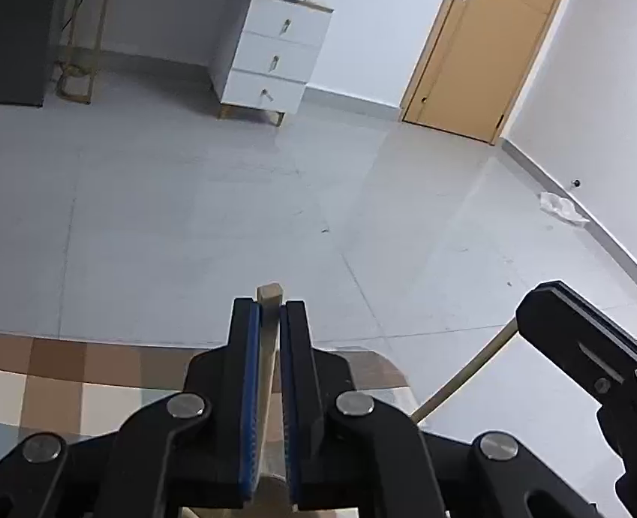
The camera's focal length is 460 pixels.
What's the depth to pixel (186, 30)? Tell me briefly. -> 1.89 meters, roughly.
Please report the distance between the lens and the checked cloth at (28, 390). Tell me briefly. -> 0.39 meters, roughly.
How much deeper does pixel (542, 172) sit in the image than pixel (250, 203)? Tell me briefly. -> About 1.35 meters.
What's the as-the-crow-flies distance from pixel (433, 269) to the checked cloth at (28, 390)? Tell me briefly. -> Best guess: 1.33 meters.
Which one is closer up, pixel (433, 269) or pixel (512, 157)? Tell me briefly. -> Pixel (433, 269).
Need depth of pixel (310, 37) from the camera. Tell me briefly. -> 1.65 meters or so.
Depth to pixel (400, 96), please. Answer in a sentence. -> It's about 2.57 meters away.
